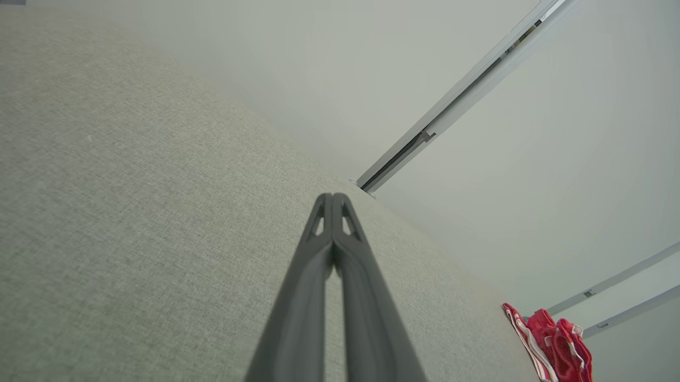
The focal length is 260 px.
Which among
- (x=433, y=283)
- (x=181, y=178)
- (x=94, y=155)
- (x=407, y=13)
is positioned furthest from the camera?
(x=407, y=13)

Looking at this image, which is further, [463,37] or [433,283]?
[463,37]

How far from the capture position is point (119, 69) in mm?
264

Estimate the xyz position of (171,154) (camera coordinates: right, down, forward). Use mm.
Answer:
(-152, -43, 230)

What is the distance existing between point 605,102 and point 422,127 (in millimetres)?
517

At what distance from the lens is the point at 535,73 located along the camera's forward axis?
0.664 metres

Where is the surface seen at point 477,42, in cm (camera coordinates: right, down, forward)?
(34.7, -40.3, 63.2)

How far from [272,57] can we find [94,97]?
54.1 centimetres

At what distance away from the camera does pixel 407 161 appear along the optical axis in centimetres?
83.1

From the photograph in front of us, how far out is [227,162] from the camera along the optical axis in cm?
27.6

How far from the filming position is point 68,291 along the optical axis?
13.0 centimetres

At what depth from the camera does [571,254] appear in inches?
39.48

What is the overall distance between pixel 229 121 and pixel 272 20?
0.448 m

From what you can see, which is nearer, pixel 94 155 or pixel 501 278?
pixel 94 155

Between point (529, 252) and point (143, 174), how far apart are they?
48.95 inches

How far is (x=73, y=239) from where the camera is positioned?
143mm

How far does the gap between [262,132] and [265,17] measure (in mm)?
433

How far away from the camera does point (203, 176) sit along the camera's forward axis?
23.9 cm

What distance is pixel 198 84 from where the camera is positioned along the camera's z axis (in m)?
0.355

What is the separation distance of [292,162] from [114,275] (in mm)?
262

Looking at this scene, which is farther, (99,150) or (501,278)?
(501,278)

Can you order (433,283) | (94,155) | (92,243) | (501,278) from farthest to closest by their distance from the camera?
(501,278)
(433,283)
(94,155)
(92,243)

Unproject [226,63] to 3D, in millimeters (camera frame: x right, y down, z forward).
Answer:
(-305, -372, 682)
